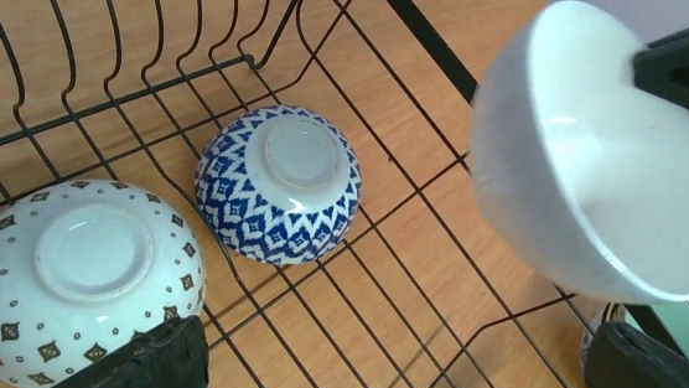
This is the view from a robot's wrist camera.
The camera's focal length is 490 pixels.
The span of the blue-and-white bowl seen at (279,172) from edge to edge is 11 cm.
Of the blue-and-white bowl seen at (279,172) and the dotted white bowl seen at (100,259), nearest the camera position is the dotted white bowl.
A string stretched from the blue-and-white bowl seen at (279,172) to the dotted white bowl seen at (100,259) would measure 11 cm.
